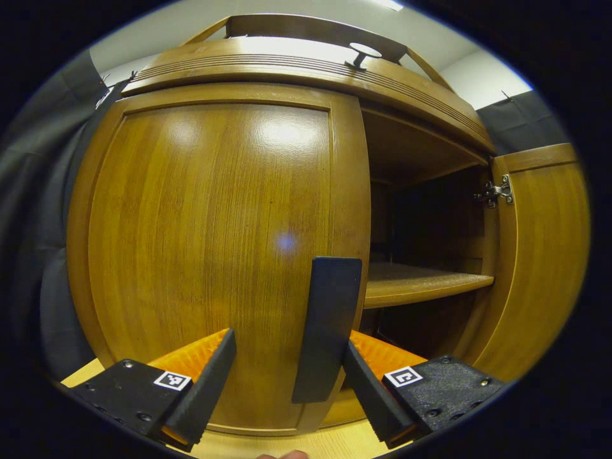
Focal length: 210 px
<question>Camera distance of the black vertical handle located at (327, 328)? In inches, please. Roughly is fine.</question>
<answer>Approx. 5in</answer>
<question>What's the depth to the shelf located at (425, 284)? In inches, please. Roughly is fine.</question>
<answer>Approx. 9in</answer>
<question>Give an estimate of the distance between pixel (219, 217) and the black vertical handle located at (327, 328). In inches, please. Roughly is fine.</question>
<answer>Approx. 4in</answer>
<question>Compute the depth of pixel (339, 143) in camera coordinates. In inches, please. Roughly is fine.</question>
<answer>Approx. 6in</answer>
<question>What depth does the camera see pixel (257, 259) at? In inches, please. Roughly is fine.</question>
<answer>Approx. 5in</answer>
